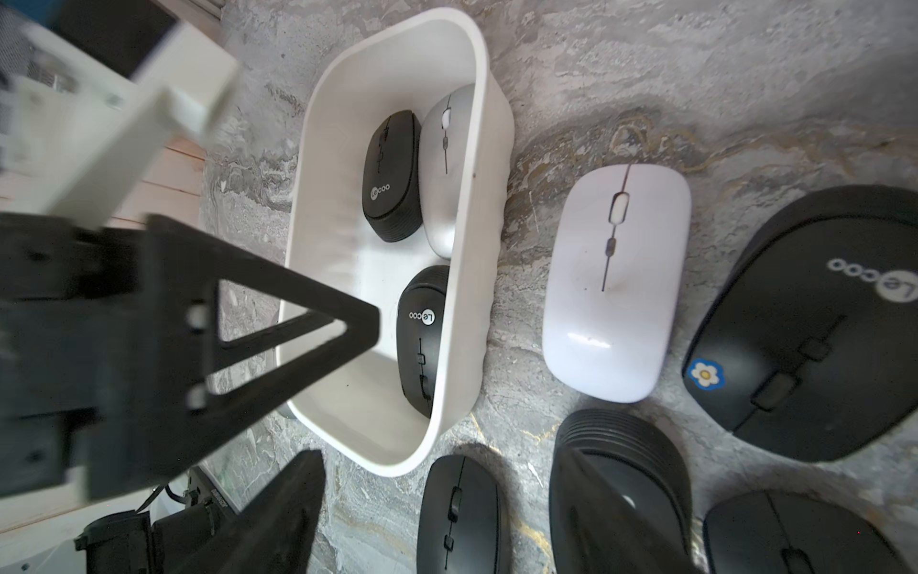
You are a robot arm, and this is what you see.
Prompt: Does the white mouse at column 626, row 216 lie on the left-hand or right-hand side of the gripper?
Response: Should be right.

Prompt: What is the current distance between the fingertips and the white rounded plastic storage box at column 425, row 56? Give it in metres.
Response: It measures 0.207 m.

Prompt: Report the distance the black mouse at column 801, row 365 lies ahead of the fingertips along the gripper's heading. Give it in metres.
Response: Looks like 0.028 m.

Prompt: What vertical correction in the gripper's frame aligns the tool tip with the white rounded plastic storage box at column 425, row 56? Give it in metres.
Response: It's 0.116 m up.

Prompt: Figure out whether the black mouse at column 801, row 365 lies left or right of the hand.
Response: Pretty sure it's right.

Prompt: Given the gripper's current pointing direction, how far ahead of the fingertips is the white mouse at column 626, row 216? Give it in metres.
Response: Still 0.088 m.

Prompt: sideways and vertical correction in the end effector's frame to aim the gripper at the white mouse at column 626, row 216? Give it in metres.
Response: It's 0.087 m right and 0.046 m up in the gripper's frame.

